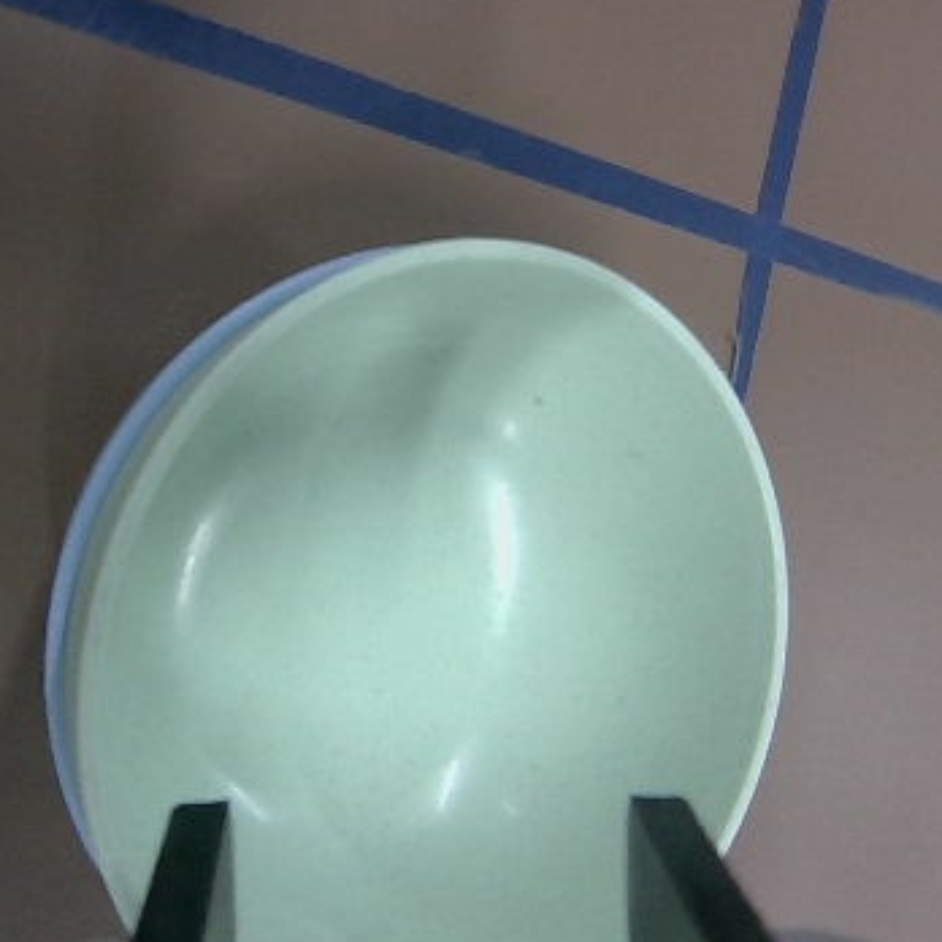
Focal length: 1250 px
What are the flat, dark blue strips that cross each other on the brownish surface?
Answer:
Strips of blue tape
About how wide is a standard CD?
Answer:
A standard CD is about 12 centimeters across.
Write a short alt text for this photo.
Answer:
A pale green bowl nested in a blue one, seen from above with dark gripper fingers at the bottom edge.
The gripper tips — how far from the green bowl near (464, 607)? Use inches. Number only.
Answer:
4.7
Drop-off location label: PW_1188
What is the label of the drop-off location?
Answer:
PW_1188
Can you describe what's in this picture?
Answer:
A light green bowl sits on top of a blue one on a brownish surface marked with crossing strips of blue tape, with two dark gripper fingers at the bottom.
